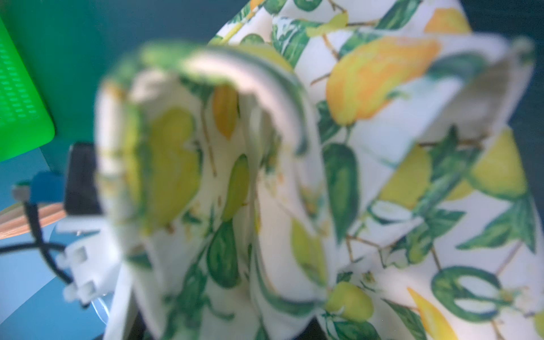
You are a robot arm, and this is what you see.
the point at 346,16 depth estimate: 3.1 inches.
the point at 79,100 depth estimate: 9.9 inches.
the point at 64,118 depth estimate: 11.6 inches.
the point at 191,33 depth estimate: 5.4 inches.
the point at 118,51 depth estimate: 7.2 inches.
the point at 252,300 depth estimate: 2.8 inches.
